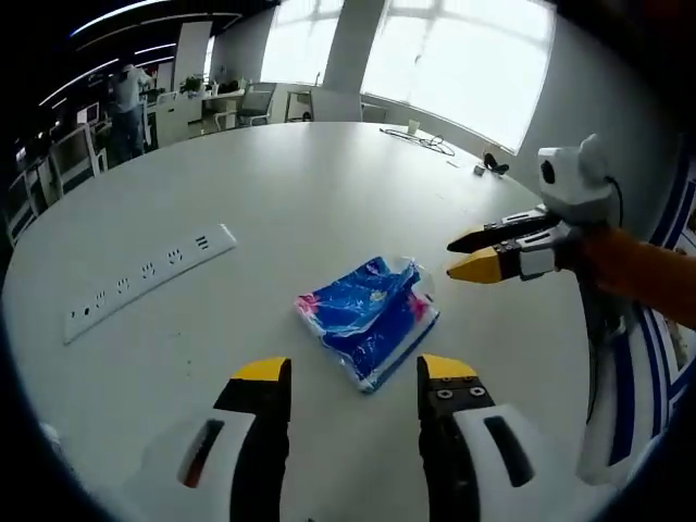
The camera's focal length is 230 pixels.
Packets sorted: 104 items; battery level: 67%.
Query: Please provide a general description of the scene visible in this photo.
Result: The photo shows a pale tabletop in an office-like room with bright windows, with robotic grippers with yellow tips in view. Several items rest on the table, including a soft plastic packet, a white power strip and some dark cable. Chairs, desks and a person can be seen in the background.
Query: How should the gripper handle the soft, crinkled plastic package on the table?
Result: Grip it gently, without squeezing hard.
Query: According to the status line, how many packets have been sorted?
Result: The status line reports that 104 items have been sorted.
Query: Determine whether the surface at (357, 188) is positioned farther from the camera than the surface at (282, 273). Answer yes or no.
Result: Yes.
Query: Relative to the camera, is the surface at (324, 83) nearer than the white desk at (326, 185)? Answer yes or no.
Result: No.
